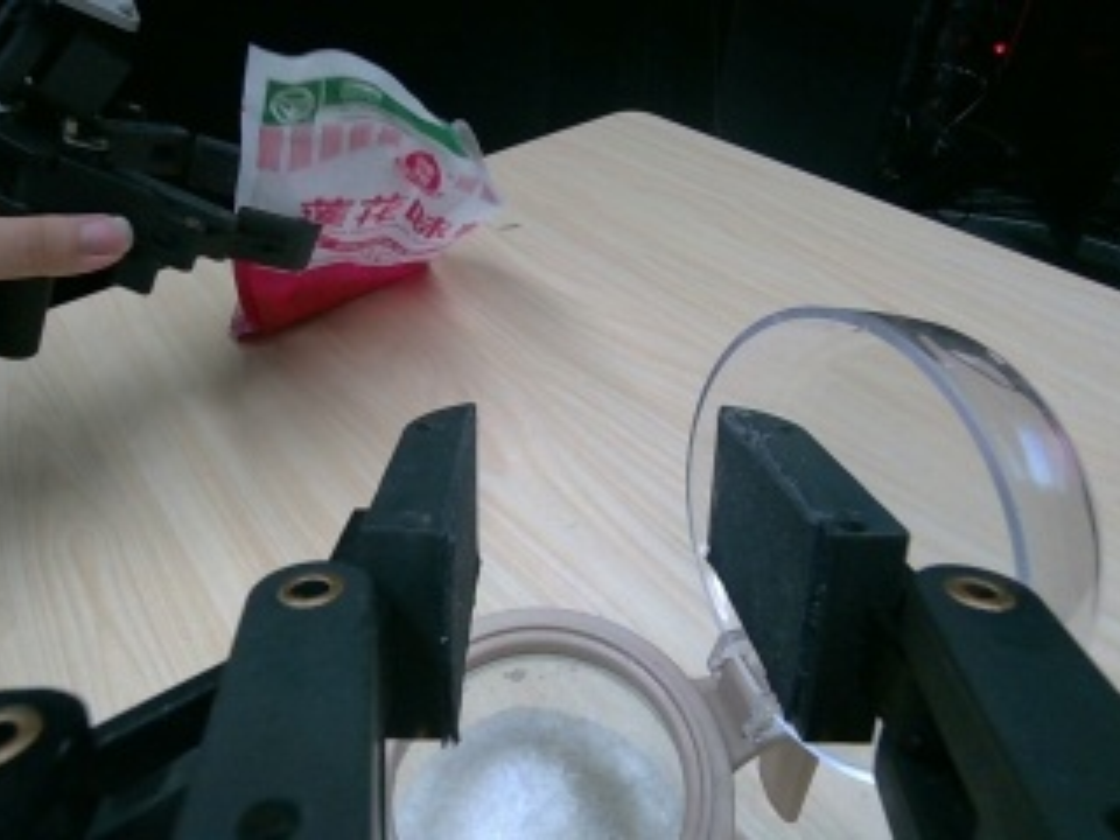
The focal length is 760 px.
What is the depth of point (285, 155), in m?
0.32
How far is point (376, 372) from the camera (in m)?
0.40
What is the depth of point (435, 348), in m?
0.42
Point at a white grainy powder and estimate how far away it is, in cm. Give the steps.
Position in the image: (544, 778)
Endpoints: (418, 773), (659, 773)
Apparent size = 659 - 418 = 241 px
Physical size ≈ 5.7 cm
Distance = focal length · physical size / apparent size = 760 · 5.7 / 241 = 18.0 cm
